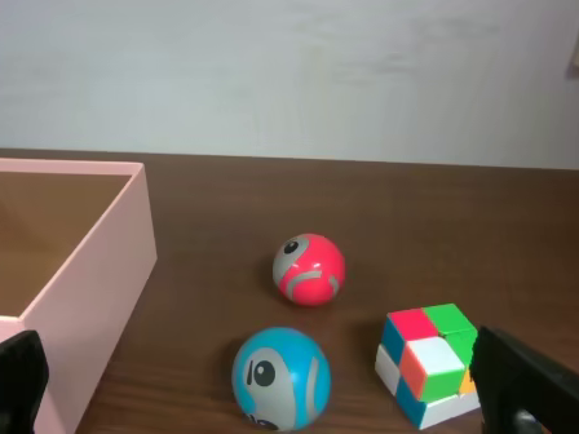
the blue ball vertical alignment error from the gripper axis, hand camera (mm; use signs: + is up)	-112
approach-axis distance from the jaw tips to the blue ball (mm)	102
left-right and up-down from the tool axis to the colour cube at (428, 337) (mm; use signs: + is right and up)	[111, -114]
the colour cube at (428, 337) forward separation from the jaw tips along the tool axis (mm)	129
